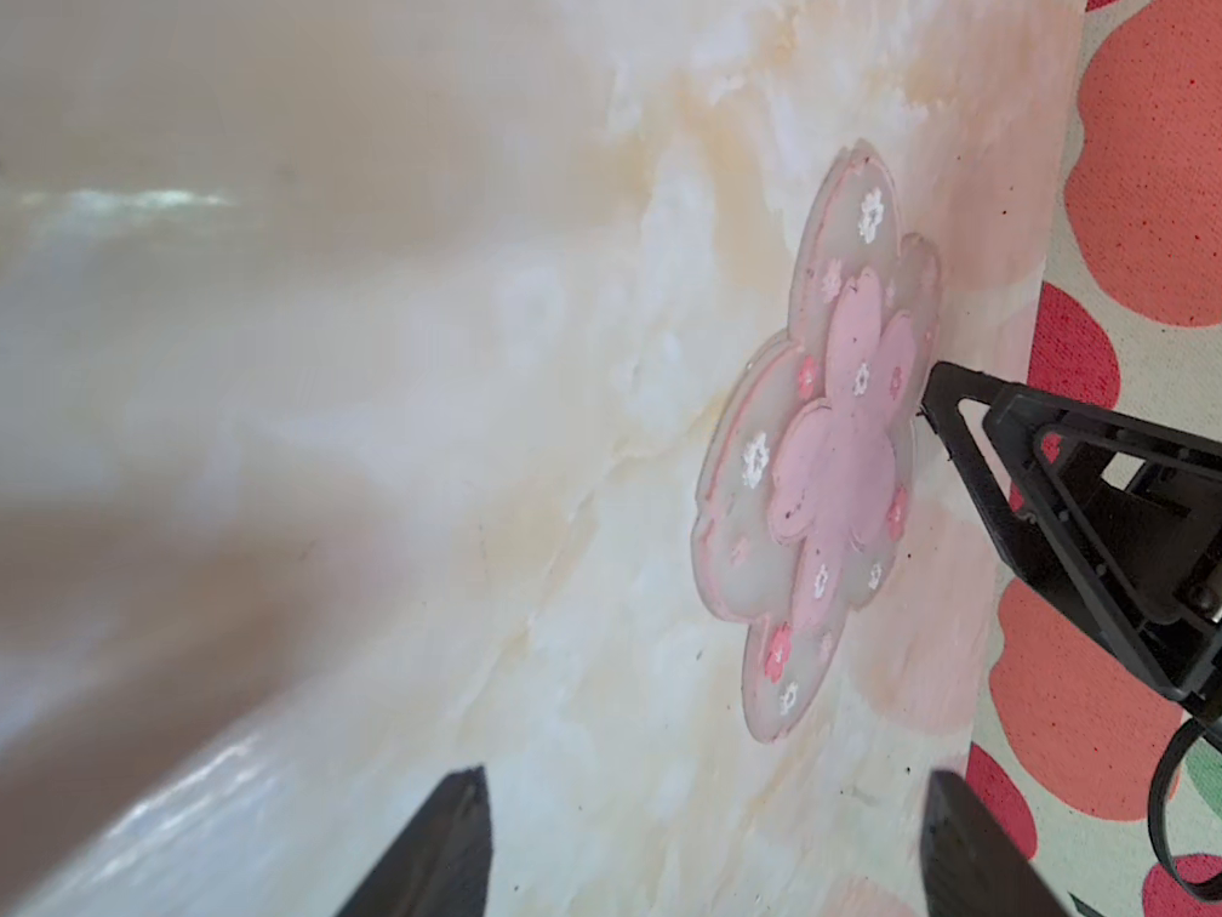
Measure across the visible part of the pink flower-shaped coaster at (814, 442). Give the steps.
True span ≈ 14.5 cm
Edge pixels: (745, 713), (890, 181)
Span in the image = √((890 − 745)² + (713 − 181)²) = 551 px
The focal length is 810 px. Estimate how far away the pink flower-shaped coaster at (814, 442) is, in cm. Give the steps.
Distance = focal length × true span ÷ span in the image = 810 × 14.5 ÷ 551 = 21.3 cm
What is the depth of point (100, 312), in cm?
7.5
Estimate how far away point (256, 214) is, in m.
0.085
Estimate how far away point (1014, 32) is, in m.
0.322
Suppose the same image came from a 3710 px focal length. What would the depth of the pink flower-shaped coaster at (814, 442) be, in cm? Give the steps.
Distance = focal length × true span ÷ span in the image = 3710 × 14.5 ÷ 551 = 97.6 cm
